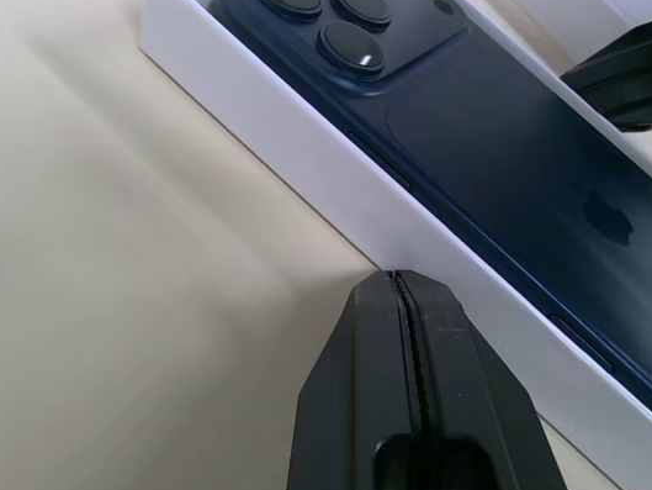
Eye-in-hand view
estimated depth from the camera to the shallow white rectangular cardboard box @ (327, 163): 0.10 m
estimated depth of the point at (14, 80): 0.10 m
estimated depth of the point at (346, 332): 0.07 m
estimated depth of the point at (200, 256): 0.10 m
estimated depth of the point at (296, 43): 0.10 m
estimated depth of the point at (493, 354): 0.07 m
